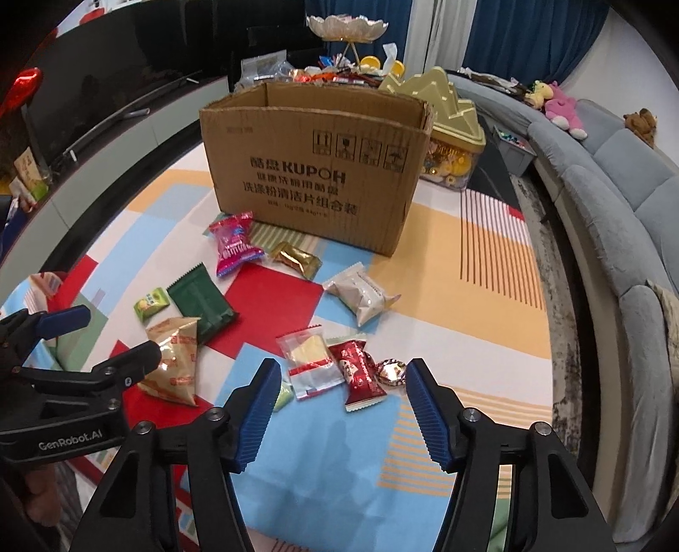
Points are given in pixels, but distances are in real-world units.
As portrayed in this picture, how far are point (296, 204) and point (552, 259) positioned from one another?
3.941ft

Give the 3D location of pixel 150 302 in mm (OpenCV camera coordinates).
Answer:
(-210, 11, 228)

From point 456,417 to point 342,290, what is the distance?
18.3cm

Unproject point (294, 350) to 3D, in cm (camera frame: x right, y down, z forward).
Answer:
(-4.1, 4.9, 21.6)

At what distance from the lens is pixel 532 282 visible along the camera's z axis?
0.983 feet

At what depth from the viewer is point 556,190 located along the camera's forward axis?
0.906 metres

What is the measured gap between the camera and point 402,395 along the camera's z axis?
214 mm

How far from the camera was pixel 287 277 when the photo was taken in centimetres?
27.5

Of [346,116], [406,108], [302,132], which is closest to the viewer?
[346,116]

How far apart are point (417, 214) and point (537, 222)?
117.3 cm

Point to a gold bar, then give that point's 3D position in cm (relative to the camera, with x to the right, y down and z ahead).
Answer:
(295, 258), at (-5.0, -3.6, 27.2)

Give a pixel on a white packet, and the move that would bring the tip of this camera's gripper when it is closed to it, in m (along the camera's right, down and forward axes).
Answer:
[361, 295], offset (0.015, -0.034, 0.104)

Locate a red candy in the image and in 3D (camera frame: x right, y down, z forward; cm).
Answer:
(359,372), at (1.3, 6.5, 20.5)

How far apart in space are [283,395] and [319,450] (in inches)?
2.16

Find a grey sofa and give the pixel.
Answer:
[615, 191]

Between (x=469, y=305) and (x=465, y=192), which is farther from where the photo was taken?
(x=465, y=192)

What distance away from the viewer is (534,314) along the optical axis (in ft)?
0.884

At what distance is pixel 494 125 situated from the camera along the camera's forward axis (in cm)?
131.6

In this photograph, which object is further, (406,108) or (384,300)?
(406,108)

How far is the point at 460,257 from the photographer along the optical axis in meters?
0.311

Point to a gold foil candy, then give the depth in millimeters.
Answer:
[393, 372], 211 millimeters

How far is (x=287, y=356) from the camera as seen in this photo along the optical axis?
213 mm

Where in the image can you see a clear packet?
[310, 365]
